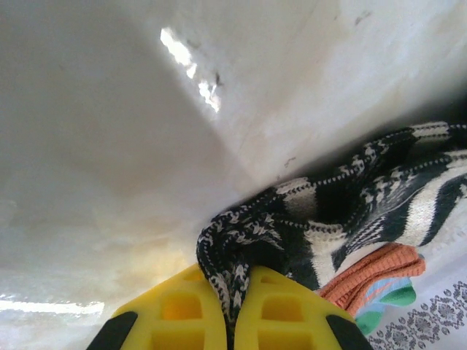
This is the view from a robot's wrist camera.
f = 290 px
With the gripper at the image centre, which of its sides is more likely to bump the orange cuff at (376,270), left or right?
Right

If the photo were flipped horizontally, which side would the orange cuff at (376,270) be on, right or left?
Left

If the camera swivels sideways, in which direction, left or right, does the fabric at (342,211) get centred before it is lost?
Right

